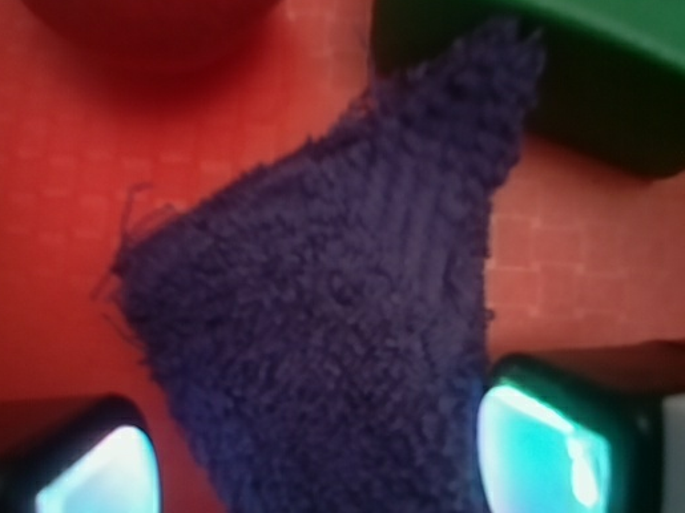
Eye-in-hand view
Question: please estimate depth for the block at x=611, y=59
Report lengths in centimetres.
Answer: Around 5.9 cm.

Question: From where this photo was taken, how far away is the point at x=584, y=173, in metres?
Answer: Around 0.084 m.

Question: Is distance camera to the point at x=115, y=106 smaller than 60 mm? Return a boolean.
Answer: False

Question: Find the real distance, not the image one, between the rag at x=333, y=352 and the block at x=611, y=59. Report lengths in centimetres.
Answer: Around 5.8 cm.

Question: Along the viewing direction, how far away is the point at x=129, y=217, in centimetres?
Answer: Around 8.3 cm.

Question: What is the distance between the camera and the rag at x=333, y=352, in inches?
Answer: Around 2.7 in.

